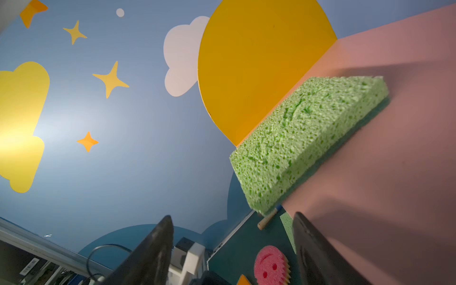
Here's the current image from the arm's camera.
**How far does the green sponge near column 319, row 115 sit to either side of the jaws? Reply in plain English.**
To be in line with the green sponge near column 319, row 115, the fingertips should slide 65 millimetres right.

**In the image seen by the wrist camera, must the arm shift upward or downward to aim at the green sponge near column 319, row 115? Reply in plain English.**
For the fingers to point right at the green sponge near column 319, row 115, the wrist-cam view says move up.

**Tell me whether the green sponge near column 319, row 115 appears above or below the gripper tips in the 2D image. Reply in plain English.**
In the 2D image, the green sponge near column 319, row 115 is above the gripper tips.

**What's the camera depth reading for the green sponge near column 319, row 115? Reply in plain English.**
The estimated depth of the green sponge near column 319, row 115 from the camera is 114 millimetres.

